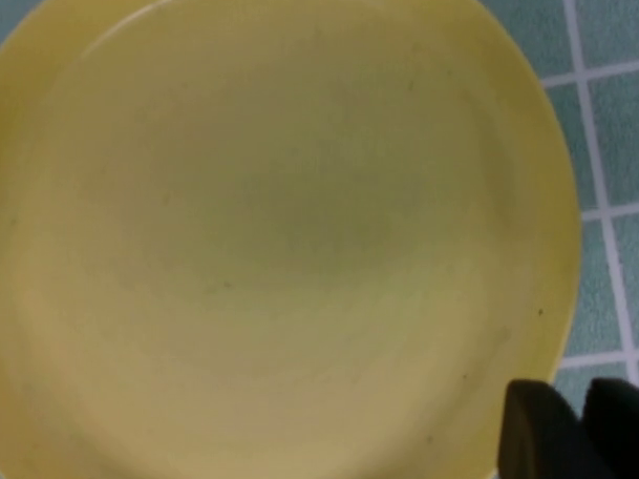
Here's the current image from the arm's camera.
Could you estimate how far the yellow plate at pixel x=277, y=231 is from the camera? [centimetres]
20.1 cm
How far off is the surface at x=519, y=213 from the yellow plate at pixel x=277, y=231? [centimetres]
7.3 cm
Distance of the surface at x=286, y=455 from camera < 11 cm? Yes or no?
No
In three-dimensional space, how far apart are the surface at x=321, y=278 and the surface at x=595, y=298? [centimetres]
8.0 cm
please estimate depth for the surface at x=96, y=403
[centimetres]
20.5 cm
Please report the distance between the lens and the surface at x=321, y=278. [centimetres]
19.8 cm
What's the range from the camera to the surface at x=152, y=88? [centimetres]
20.9 cm
